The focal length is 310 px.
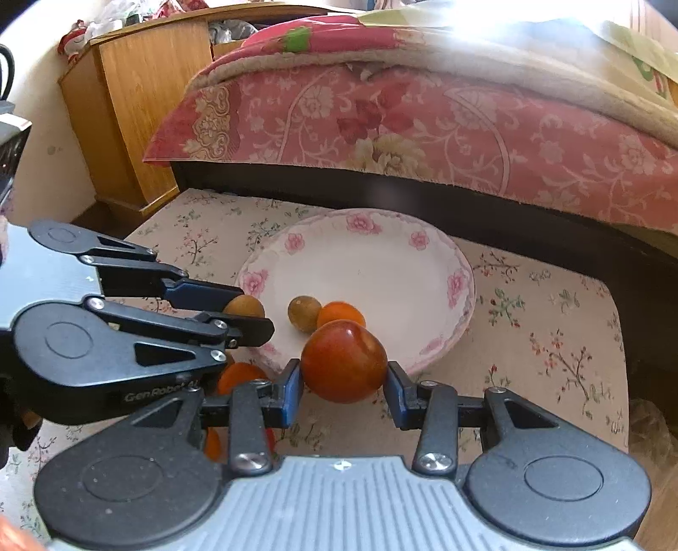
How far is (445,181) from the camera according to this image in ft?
0.892

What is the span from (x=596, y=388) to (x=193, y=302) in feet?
0.944

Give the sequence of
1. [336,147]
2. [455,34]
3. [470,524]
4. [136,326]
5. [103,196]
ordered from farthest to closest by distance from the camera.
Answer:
[103,196]
[336,147]
[455,34]
[136,326]
[470,524]

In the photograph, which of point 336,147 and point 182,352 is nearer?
point 182,352

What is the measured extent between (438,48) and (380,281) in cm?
22.2

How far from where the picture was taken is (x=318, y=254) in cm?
28.7

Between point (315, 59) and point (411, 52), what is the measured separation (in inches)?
4.13

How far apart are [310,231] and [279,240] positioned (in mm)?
31

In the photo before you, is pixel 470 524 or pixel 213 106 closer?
pixel 470 524

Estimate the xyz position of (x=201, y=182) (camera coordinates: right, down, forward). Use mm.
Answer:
(-213, -172, 432)

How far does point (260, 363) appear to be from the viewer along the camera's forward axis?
225mm

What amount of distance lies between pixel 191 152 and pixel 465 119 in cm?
35.4

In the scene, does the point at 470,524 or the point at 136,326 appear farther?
the point at 136,326

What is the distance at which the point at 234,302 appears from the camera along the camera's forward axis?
0.184 metres

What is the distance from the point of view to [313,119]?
0.996ft

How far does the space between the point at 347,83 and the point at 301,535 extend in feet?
1.128

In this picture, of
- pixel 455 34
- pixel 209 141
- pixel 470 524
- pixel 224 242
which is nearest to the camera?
pixel 470 524

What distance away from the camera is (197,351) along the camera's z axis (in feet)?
0.374

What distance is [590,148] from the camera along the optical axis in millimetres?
186

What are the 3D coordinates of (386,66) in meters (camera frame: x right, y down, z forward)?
(0.044, -0.222, 0.249)

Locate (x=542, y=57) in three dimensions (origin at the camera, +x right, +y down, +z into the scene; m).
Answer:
(0.178, -0.209, 0.176)

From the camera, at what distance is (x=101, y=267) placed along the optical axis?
12.4cm

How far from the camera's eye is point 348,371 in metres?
0.123
